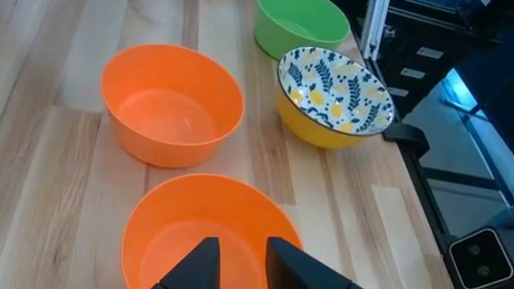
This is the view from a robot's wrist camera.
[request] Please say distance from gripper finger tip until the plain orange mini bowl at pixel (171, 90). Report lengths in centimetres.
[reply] Roughly 27.4 cm.
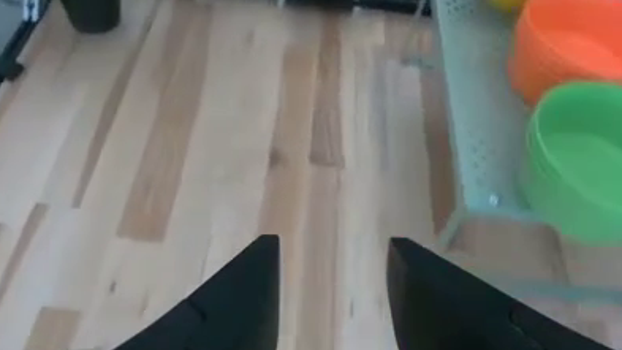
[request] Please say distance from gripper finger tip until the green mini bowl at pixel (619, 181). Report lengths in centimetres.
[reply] Roughly 36.9 cm.
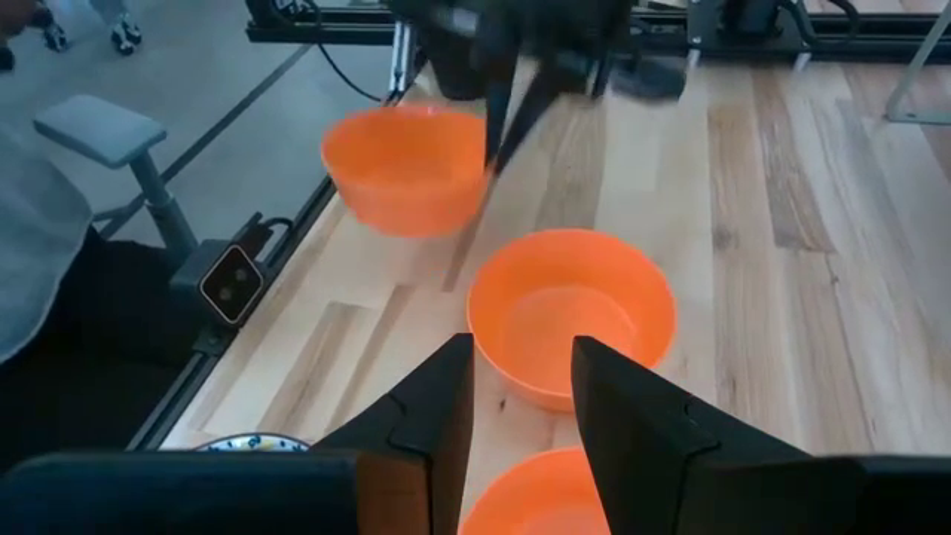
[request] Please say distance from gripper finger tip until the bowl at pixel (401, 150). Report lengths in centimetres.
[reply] Roughly 26.4 cm.
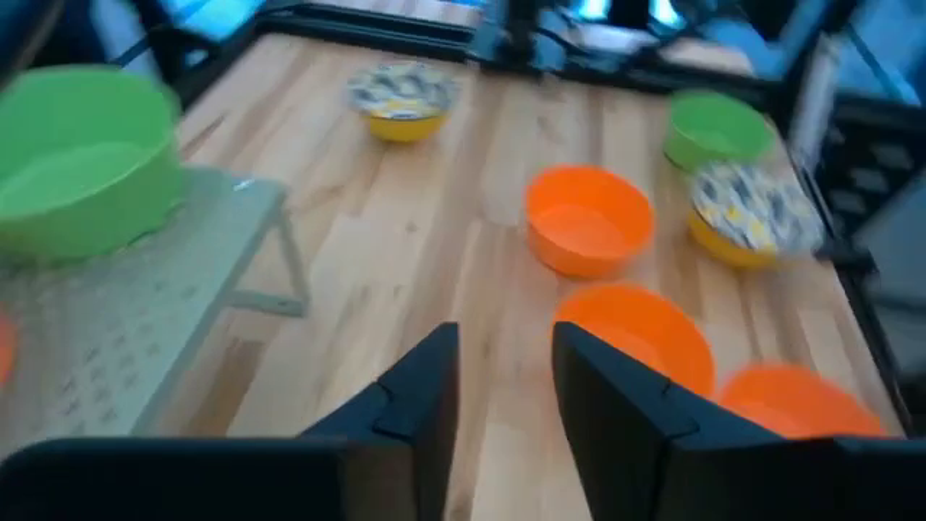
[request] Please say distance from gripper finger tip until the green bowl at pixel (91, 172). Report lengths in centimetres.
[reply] Roughly 28.1 cm.
